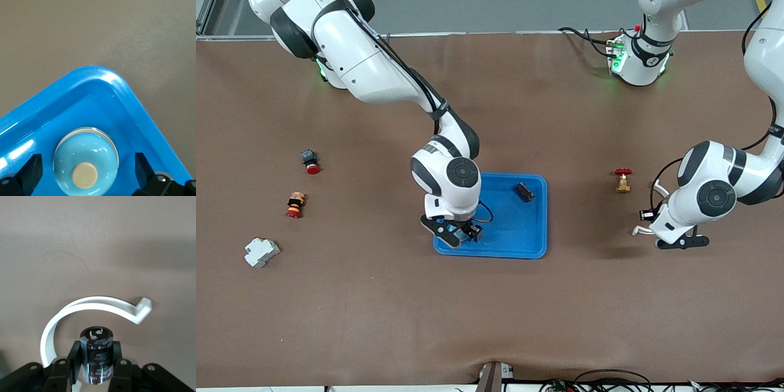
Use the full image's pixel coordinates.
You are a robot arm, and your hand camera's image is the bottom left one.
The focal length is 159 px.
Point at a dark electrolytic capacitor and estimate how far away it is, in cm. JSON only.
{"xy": [96, 353], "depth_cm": 13.1}
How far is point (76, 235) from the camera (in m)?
0.181
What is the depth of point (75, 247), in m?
0.186
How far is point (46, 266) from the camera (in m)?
0.198
